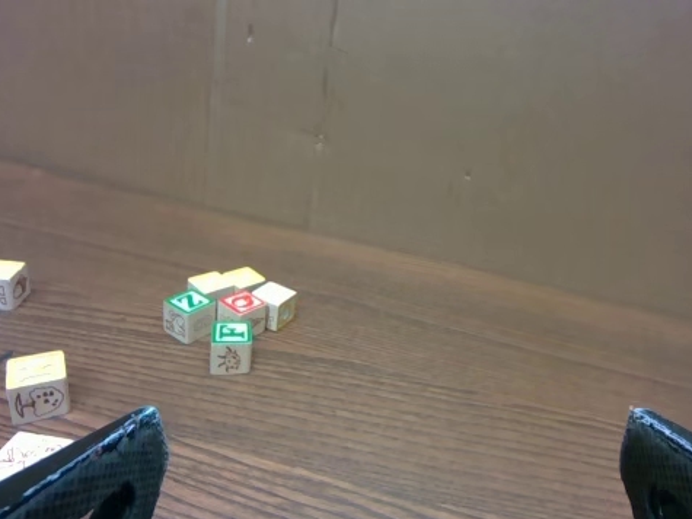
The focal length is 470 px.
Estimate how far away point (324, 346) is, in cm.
42.7
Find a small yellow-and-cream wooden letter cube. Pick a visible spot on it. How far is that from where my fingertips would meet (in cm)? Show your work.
Where the fingertips would meet: at (389, 434), depth ~ 9.5 cm
Small yellow-and-cream wooden letter cube: at (37, 373), depth ~ 29.5 cm
Forward = object depth - fingertip depth = 29.5 - 9.5 = 20.0 cm
Right of the fingertips ~ -22.3 cm
Down from the fingertips ~ 3.7 cm
Straight-line distance = sqrt(forward**2 + right**2 + down**2) = sqrt(20.0**2 + (-22.3)**2 + 3.7**2) = 30.2 cm
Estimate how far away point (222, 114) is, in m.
0.607
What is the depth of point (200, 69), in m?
0.590
